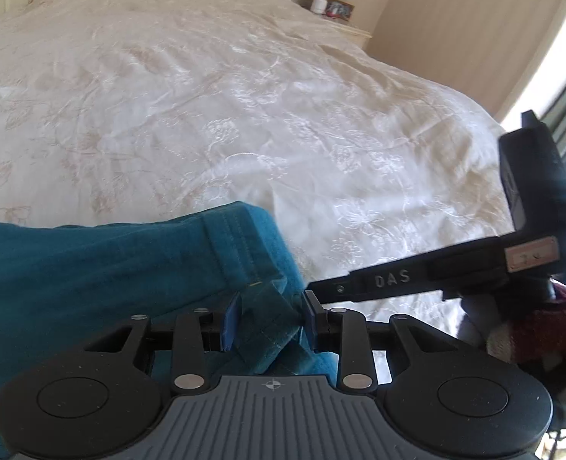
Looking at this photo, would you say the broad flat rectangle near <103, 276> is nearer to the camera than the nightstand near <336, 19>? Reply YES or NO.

YES.

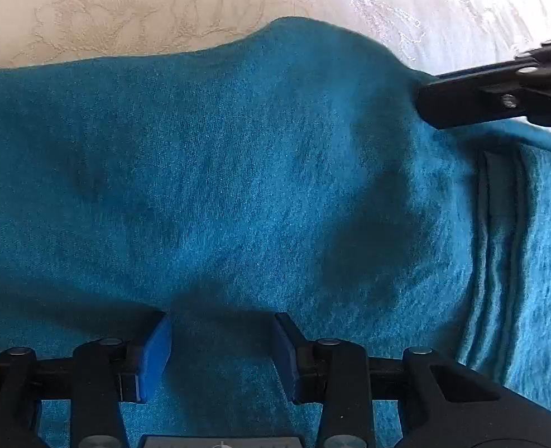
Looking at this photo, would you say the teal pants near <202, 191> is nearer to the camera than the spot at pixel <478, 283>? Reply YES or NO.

YES.

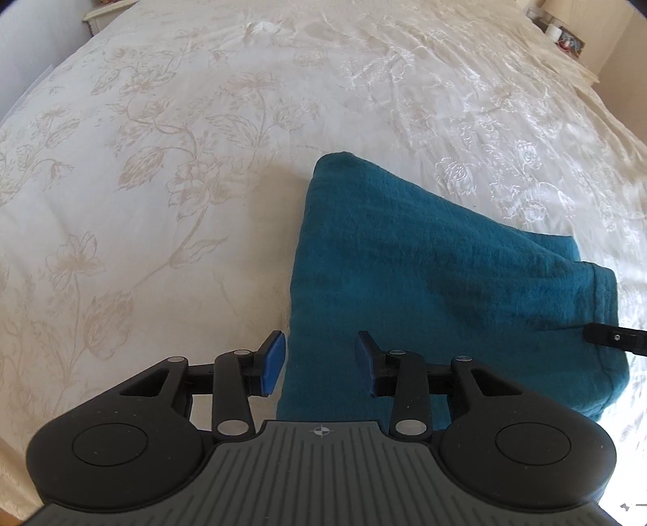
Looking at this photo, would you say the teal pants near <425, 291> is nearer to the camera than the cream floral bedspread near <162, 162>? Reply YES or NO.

YES.

